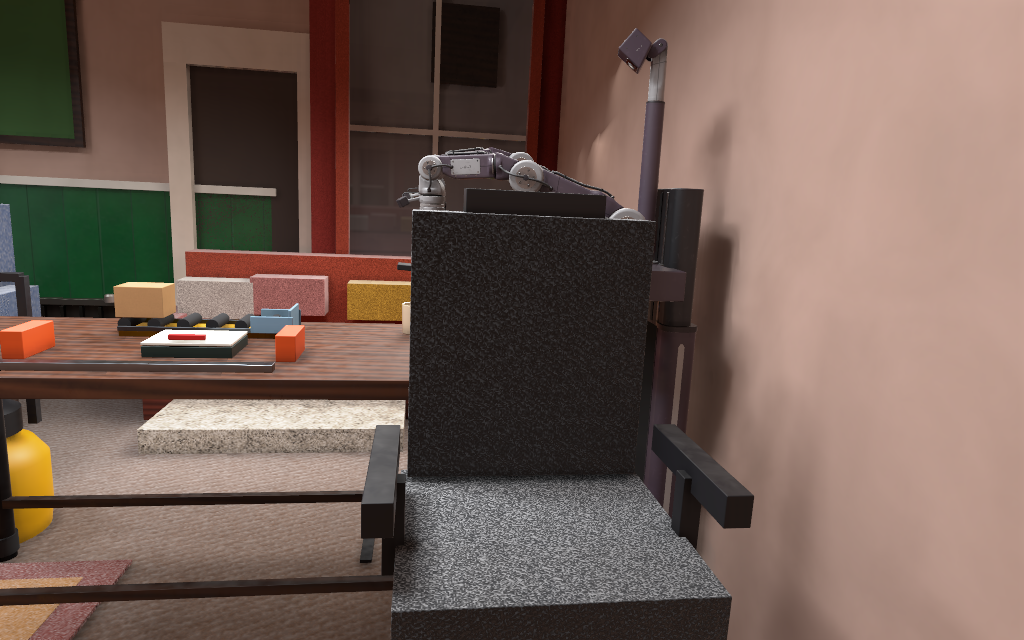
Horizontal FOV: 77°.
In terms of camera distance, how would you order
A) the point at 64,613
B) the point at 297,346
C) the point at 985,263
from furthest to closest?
1. the point at 64,613
2. the point at 297,346
3. the point at 985,263

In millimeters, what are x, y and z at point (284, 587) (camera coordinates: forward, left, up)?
(1687, 598, -703)

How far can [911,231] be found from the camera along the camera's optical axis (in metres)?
1.180

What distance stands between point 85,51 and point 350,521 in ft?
11.598

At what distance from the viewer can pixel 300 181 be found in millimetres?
4123

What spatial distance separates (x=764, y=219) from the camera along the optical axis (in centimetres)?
168.4

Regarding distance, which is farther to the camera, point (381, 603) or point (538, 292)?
point (381, 603)

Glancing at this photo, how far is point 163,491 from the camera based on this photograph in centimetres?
260.7

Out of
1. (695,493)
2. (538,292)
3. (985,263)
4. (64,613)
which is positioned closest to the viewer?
(985,263)

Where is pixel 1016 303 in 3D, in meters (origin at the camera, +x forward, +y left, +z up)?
(0.970, -0.762, 0.025)

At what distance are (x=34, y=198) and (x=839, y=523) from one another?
4.652 m

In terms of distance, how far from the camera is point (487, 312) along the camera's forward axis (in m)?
1.368

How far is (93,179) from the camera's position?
4135mm

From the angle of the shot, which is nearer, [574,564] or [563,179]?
[574,564]

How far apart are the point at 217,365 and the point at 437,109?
3153 mm

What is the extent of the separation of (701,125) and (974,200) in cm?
112.4

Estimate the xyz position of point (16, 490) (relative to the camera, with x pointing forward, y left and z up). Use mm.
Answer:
(2148, 1658, -570)

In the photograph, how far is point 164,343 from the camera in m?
1.639

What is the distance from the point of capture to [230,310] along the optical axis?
373.1cm

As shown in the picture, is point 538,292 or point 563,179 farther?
point 563,179

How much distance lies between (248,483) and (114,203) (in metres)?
2.401

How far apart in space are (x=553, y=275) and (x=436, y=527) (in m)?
0.563

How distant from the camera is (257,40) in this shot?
393.5 centimetres
